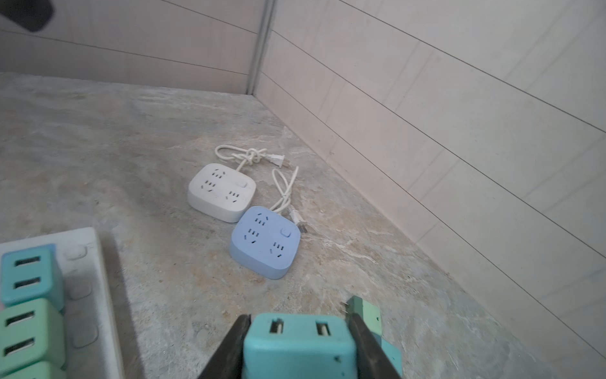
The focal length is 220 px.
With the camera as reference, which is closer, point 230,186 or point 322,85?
point 230,186

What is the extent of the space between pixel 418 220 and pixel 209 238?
49.3 cm

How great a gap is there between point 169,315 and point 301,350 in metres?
0.232

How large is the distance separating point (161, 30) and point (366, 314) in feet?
2.531

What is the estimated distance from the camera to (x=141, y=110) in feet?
1.552

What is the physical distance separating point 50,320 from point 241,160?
363 millimetres

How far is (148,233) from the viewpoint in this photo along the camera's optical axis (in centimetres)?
28.5

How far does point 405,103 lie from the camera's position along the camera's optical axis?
534 mm

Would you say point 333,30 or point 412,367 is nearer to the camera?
point 412,367

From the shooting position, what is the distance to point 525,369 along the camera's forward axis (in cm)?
39.5

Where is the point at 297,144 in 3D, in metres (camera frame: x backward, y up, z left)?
(-0.665, 0.123, 0.020)

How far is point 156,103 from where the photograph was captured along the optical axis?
1.697 feet

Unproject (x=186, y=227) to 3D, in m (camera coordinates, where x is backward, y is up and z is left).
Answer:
(-0.315, -0.054, 0.176)

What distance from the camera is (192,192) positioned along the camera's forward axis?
32.9cm

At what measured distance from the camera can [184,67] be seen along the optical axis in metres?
0.659

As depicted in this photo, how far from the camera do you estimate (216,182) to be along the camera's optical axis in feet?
1.195

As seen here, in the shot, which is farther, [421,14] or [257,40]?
[257,40]

